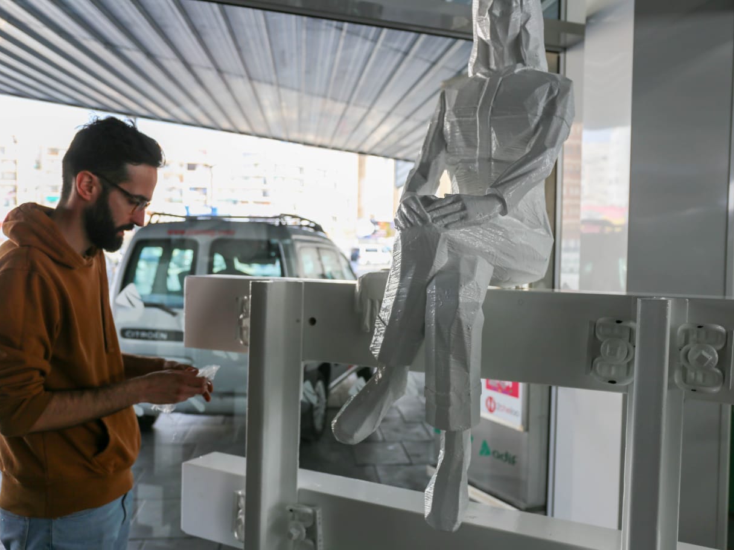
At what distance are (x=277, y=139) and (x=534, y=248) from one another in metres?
1.96

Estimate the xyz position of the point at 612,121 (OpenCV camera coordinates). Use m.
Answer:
(1.01, -0.63, 2.34)

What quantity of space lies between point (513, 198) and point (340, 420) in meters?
0.54

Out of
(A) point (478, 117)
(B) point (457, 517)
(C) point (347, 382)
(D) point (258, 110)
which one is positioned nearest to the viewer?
(B) point (457, 517)

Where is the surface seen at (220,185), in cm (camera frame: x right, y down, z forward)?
(-69, -42, 275)

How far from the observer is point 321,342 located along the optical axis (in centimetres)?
139

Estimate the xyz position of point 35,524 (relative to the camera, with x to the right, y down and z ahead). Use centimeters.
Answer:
(-73, 55, 130)

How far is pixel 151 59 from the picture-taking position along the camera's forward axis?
2.67 metres

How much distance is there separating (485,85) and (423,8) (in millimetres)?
1370

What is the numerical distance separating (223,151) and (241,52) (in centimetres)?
47

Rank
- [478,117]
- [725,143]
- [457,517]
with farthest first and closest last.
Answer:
[725,143] → [478,117] → [457,517]

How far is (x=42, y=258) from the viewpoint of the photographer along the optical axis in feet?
4.13

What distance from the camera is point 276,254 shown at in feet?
9.51

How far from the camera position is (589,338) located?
3.62 ft

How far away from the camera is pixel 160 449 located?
115 inches

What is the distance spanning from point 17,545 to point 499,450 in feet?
7.94

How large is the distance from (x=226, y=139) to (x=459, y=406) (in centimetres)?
213

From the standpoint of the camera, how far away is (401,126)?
3.23 m

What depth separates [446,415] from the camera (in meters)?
1.02

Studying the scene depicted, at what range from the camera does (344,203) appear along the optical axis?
2972 mm

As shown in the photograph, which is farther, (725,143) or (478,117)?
(725,143)

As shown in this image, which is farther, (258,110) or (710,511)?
(258,110)
